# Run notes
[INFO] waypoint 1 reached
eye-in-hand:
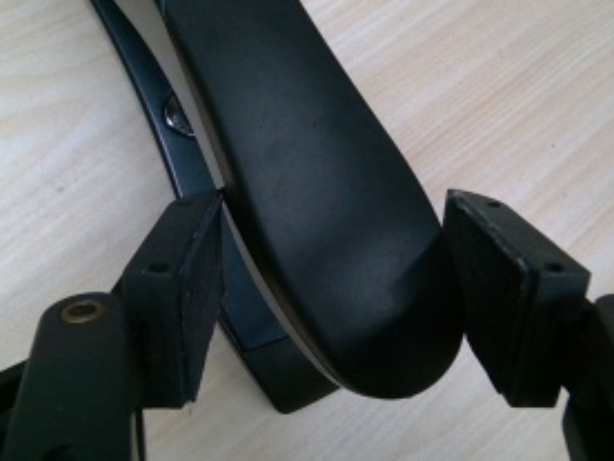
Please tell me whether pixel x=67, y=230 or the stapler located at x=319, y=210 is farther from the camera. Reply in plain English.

The more distant is pixel x=67, y=230.

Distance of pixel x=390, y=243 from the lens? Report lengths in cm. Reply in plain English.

Around 9.6 centimeters.

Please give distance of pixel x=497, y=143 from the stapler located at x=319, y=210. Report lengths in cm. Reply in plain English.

~14.0 centimeters

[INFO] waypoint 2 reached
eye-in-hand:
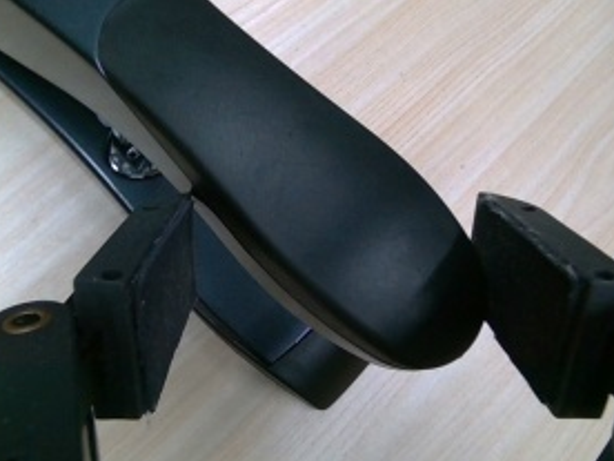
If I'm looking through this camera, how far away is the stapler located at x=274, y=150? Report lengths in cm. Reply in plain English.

I'd say 9.3 centimeters.

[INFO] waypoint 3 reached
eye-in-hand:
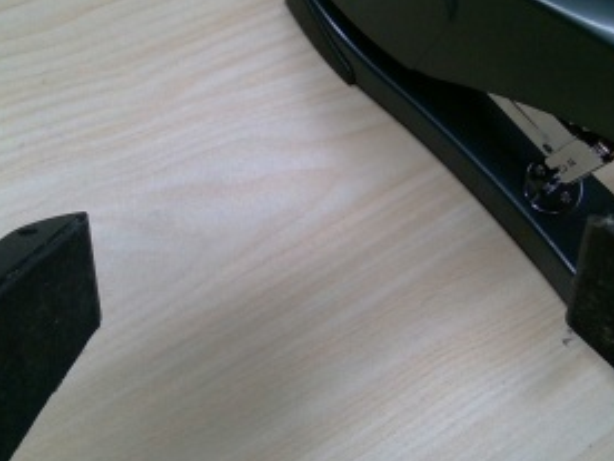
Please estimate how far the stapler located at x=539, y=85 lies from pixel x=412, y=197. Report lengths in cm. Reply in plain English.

About 6.1 centimeters.

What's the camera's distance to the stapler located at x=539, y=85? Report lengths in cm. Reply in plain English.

I'd estimate 15.2 centimeters.

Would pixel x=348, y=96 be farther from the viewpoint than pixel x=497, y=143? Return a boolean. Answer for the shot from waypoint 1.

false

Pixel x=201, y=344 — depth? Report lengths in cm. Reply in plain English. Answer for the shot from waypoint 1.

Pixel x=201, y=344 sits about 8.9 centimeters away.

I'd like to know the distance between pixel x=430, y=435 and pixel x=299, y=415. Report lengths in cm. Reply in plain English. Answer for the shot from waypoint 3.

Around 4.6 centimeters.

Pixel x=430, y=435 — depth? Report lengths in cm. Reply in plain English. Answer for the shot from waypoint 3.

The camera is 16.6 centimeters from pixel x=430, y=435.

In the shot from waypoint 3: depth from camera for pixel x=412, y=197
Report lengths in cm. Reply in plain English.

Around 19.4 centimeters.

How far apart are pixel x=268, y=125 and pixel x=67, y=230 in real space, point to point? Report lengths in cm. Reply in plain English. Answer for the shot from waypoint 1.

The distance is about 10.2 centimeters.

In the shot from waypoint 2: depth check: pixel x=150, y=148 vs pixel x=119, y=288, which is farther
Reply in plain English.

I think pixel x=150, y=148.

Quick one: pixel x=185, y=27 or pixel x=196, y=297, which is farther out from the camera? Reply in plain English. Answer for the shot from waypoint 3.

Looks like pixel x=185, y=27.

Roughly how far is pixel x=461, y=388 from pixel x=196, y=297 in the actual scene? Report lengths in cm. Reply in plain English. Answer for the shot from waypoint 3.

Just about 9.9 centimeters.

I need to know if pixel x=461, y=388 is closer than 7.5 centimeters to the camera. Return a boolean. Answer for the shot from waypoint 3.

false

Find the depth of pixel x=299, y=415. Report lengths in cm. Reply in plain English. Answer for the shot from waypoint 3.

It's about 16.0 centimeters away.

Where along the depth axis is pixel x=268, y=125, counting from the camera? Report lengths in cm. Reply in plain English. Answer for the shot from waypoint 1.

Estimated at 10.1 centimeters.

